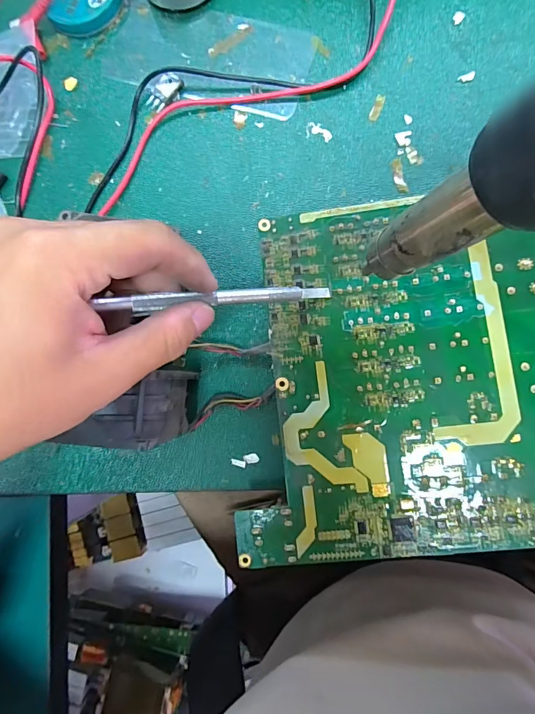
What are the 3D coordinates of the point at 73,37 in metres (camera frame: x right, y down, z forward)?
(-0.151, -0.249, 0.292)

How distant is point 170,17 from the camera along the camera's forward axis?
288mm

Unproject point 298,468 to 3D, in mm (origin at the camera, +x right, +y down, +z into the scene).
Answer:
(17, 62, 224)

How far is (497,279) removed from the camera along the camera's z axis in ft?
0.704

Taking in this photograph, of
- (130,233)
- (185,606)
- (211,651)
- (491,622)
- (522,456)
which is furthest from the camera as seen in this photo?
(185,606)

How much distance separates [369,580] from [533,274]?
0.285m

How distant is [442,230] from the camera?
0.136 m

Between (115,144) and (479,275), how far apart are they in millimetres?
268

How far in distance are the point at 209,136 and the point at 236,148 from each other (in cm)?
2.2

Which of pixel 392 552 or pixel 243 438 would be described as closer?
pixel 392 552

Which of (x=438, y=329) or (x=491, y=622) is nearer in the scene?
(x=438, y=329)

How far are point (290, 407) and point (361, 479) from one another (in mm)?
55

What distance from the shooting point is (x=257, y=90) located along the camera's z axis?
0.273m

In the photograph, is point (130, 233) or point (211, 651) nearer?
point (130, 233)

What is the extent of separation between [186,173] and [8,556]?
295 mm

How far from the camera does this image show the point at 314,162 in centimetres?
26.7

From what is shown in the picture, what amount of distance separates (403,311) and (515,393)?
0.239 feet

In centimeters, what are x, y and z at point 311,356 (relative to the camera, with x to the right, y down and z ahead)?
(2.5, -0.1, 22.7)

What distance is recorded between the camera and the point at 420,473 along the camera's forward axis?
21.5cm

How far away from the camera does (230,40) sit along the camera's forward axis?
10.99 inches

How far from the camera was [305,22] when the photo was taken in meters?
0.273

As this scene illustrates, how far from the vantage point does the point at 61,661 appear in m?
0.282

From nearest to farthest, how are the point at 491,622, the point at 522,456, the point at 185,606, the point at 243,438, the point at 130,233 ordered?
the point at 130,233 → the point at 522,456 → the point at 243,438 → the point at 491,622 → the point at 185,606
